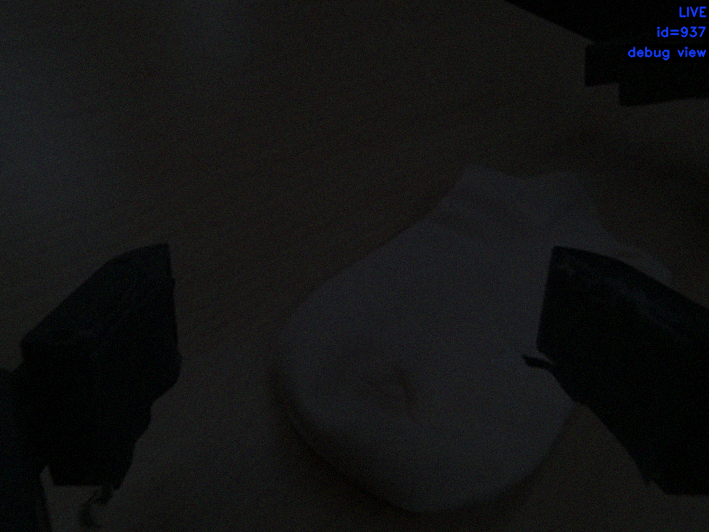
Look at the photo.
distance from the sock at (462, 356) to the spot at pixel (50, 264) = 5 in.
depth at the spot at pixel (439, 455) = 5 in.
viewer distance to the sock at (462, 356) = 6 in.
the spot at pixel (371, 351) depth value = 6 in.
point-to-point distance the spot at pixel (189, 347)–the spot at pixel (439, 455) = 3 in.
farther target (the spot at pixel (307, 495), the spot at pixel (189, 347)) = The spot at pixel (189, 347).
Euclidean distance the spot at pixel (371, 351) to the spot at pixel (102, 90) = 8 in.
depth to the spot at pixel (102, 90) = 9 in.
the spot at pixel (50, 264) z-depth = 6 in.
